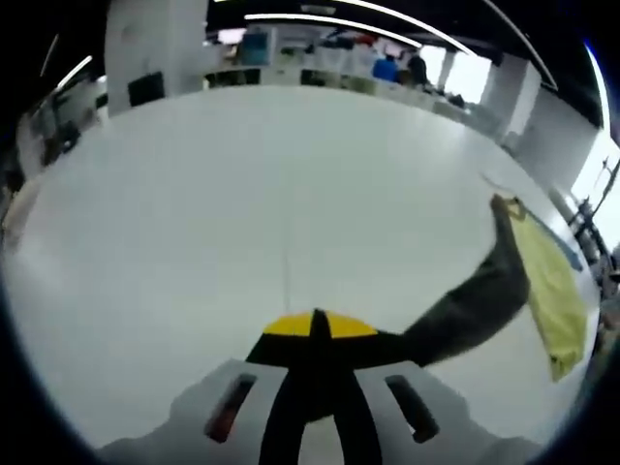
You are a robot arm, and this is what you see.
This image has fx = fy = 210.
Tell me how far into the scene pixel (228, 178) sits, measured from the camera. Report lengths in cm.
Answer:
21.2 cm.
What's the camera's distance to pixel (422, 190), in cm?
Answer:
25.3 cm.
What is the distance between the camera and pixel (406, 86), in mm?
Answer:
1723 mm.
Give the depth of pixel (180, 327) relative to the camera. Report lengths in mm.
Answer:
105 mm.
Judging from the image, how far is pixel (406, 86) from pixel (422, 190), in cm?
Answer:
225.7 cm.
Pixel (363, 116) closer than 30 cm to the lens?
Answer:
No.
